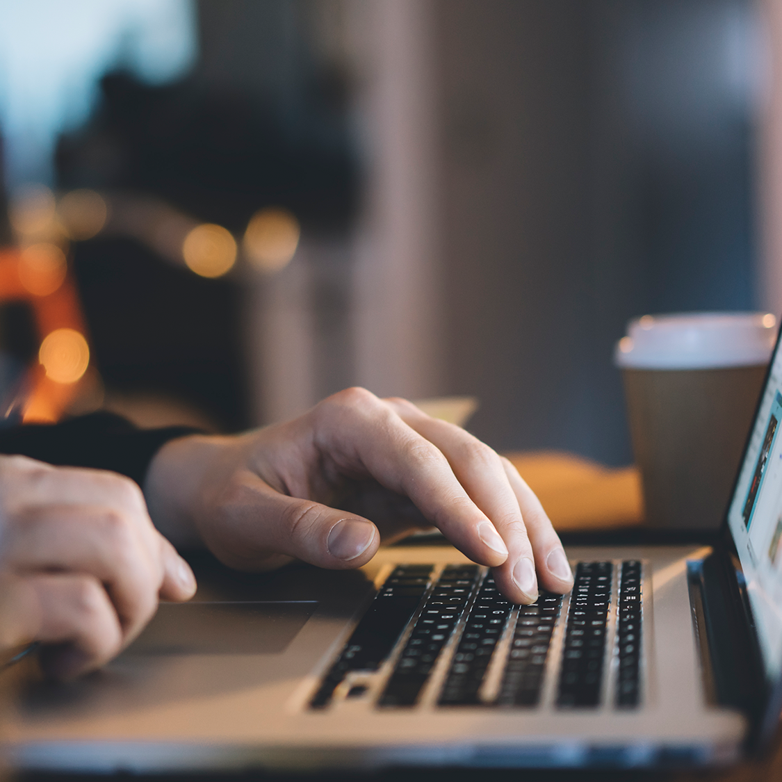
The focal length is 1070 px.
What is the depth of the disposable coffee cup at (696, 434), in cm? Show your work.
Edge pixels: (696, 312), (696, 528)
Physical span ≈ 14.9 cm
Span in pixels = 528 - 312 = 216 px
Distance from the camera = focal length × physical span / span in pixels = 1070 × 14.9 / 216 = 73.8 cm
